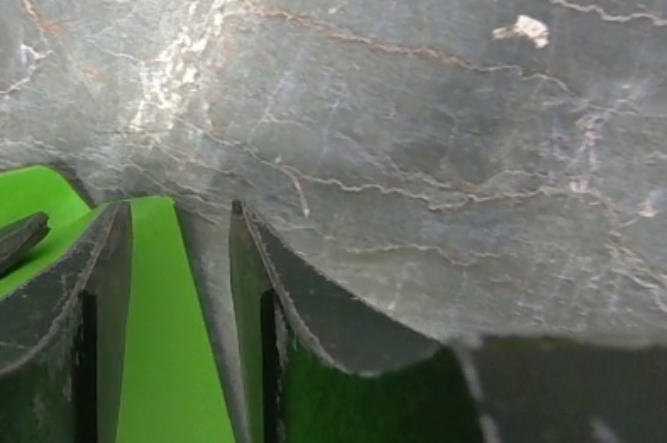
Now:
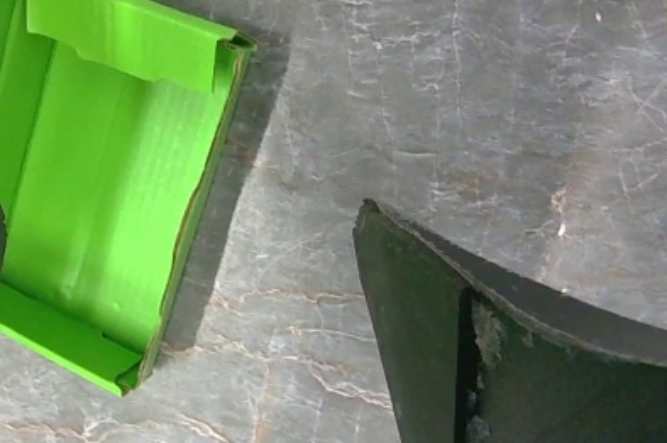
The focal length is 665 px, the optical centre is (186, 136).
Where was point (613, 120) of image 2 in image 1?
out of view
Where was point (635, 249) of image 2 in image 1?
out of view
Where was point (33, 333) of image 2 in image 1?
out of view
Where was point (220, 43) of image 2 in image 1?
out of view
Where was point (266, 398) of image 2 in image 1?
out of view
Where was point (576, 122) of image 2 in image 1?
out of view
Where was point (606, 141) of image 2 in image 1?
out of view
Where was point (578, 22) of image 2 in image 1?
out of view
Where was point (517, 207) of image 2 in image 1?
out of view
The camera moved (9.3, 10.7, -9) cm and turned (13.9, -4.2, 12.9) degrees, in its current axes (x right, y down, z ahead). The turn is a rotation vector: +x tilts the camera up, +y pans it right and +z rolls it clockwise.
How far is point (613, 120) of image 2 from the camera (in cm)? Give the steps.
In image 1: out of view, so can't triangulate
Estimated depth ≈ 18.2 cm
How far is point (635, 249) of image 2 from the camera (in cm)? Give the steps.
In image 1: out of view, so can't triangulate
Estimated depth ≈ 18.2 cm
